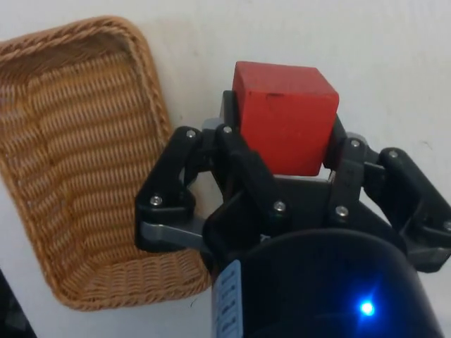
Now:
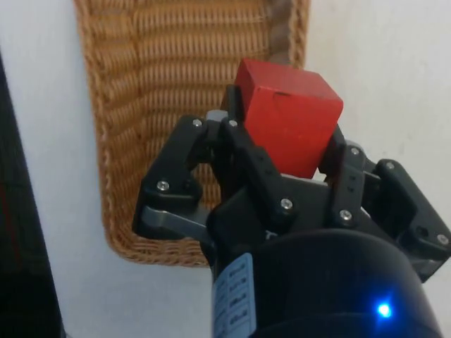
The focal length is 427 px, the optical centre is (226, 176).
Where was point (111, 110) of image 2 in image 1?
[26, 186]
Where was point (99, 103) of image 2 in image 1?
[11, 183]
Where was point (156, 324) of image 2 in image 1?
out of view
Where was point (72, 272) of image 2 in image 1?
[49, 326]
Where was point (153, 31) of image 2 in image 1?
[47, 108]
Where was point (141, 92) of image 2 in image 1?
[54, 161]
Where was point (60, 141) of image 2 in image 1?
[5, 216]
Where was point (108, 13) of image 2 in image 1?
[2, 105]
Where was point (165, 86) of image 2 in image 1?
[71, 152]
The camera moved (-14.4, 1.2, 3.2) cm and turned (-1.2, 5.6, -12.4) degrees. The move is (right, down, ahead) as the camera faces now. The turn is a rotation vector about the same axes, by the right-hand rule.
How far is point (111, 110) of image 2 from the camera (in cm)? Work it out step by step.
Match in image 1: (26, 186)
Lens distortion: small
Without the rotation = (26, 186) rotated by (1.2, -5.6, 12.4) degrees = (-24, 127)
Parallax in x = -24 − 111 = -135 px
Pixels from centre = -24 − 226 = -250 px
Depth = (focal length × move right − pixels from centre × move ahead) ÷ parallax = (427 × (-14.4) − (-250) × 3.2) ÷ (-135) = (-6148.8 − (-800)) ÷ (-135) = -5348.8 ÷ (-135) = 39.6 cm
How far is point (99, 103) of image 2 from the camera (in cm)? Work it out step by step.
Match in image 1: (11, 183)
Lens distortion: small
Without the rotation = (11, 183) rotated by (1.2, -5.6, 12.4) degrees = (-39, 121)
Parallax in x = -39 − 99 = -138 px
Pixels from centre = -39 − 226 = -265 px
Depth = (focal length × move right − pixels from centre × move ahead) ÷ parallax = (427 × (-14.4) − (-265) × 3.2) ÷ (-138) = (-6148.8 − (-848)) ÷ (-138) = -5300.8 ÷ (-138) = 38.4 cm
